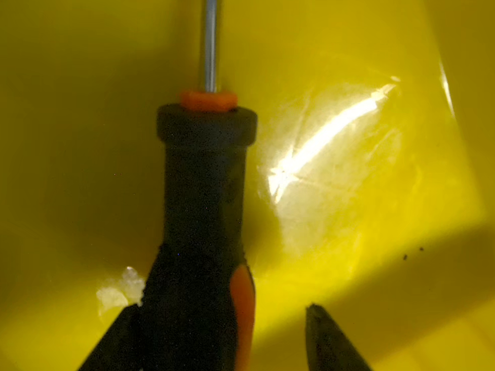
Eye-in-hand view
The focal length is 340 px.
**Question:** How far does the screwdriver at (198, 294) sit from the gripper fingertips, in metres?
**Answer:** It measures 0.024 metres.

